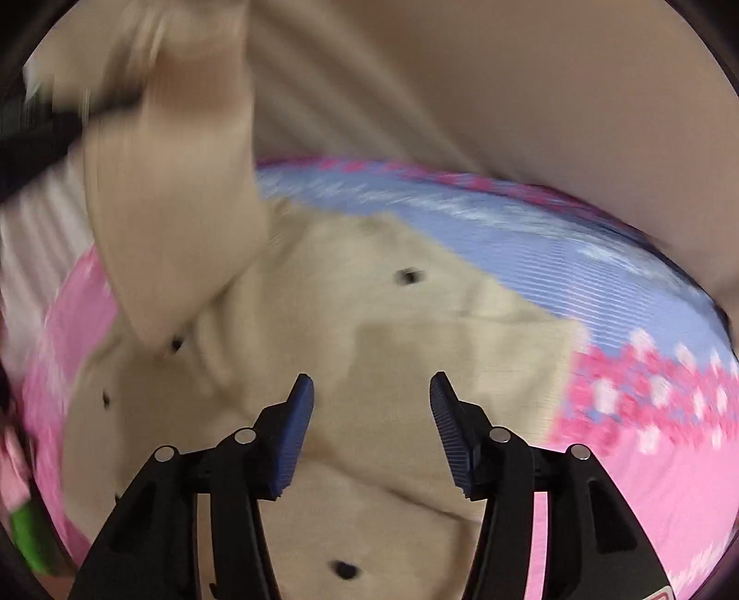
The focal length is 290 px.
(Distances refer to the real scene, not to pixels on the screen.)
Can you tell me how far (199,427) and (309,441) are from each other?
0.11 m

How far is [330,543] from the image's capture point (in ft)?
0.52

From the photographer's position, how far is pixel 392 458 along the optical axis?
19.2 cm

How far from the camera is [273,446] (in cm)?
7.4

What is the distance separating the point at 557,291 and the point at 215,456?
0.31m

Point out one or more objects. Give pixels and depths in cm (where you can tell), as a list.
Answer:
- bed (623, 484)
- cream sweater (369, 323): 25.1 cm

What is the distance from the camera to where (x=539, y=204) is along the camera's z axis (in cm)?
33.3

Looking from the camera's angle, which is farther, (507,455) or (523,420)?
(523,420)

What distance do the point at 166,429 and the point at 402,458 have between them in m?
0.23

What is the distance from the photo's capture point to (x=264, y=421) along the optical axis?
3.32 inches

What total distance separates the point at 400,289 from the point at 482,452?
20.2cm

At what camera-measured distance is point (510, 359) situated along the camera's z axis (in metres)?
0.22

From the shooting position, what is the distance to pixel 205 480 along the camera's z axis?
0.06 metres

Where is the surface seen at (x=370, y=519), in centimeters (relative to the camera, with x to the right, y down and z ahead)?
(-0.1, 15.3, 16.9)

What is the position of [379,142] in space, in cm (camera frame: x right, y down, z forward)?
(1.2, -24.1, 36.0)

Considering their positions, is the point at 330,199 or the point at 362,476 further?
the point at 330,199

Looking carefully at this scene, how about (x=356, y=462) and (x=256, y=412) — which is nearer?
(x=356, y=462)

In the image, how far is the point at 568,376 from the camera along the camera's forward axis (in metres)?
0.21
